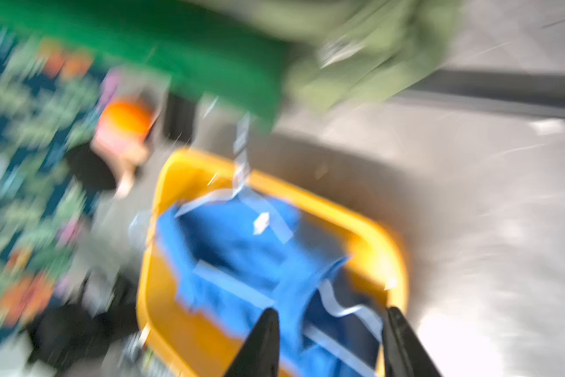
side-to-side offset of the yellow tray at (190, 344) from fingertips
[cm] Left 17.7 cm
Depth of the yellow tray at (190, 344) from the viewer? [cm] Approx. 38.9 cm
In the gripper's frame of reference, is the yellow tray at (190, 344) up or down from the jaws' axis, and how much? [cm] Down 29.4 cm
